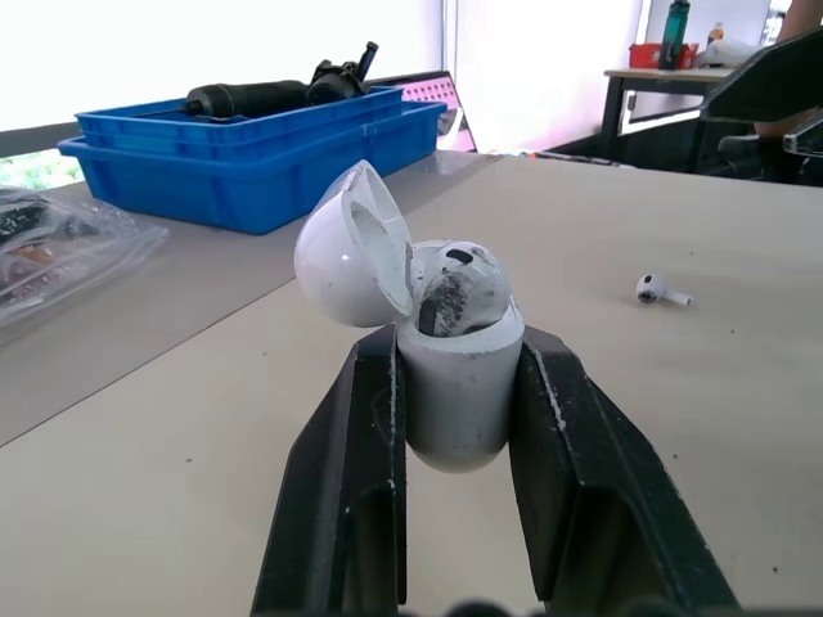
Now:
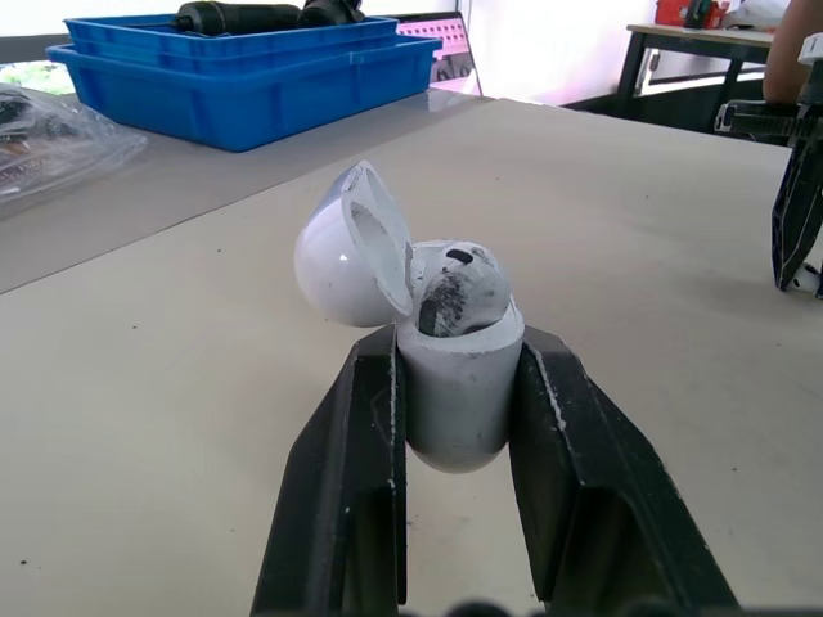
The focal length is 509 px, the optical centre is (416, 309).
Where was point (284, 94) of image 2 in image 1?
[303, 172]
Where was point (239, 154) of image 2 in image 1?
[261, 237]
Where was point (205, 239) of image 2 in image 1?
[248, 342]
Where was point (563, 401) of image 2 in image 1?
on the gripper
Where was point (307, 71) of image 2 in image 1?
[324, 147]
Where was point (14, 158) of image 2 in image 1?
[38, 268]
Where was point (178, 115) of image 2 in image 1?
[196, 201]
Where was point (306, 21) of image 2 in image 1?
[315, 97]
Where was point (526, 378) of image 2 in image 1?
on the gripper
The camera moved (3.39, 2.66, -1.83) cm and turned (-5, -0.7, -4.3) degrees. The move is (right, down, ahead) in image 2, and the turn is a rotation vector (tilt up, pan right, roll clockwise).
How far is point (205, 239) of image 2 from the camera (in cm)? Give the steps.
Same point in image 1: (248, 342)
Lens distortion: small
Without the rotation = (248, 342) rotated by (5, 0.7, 4.3) degrees = (255, 285)
Disparity in x = 255 − 205 = 50 px
Pixels from centre = 255 − 416 = -161 px
Depth = (focal length × move right − pixels from centre × move ahead) / disparity = (509 × 3.39 − (-161) × (-1.83)) / 50 = (1725.51 − 294.63) / 50 = 1430.88 / 50 = 28.6 cm
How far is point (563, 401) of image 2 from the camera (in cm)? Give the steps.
Same point in image 1: it moves with the camera, so can't triangulate
Depth ≈ 6.8 cm
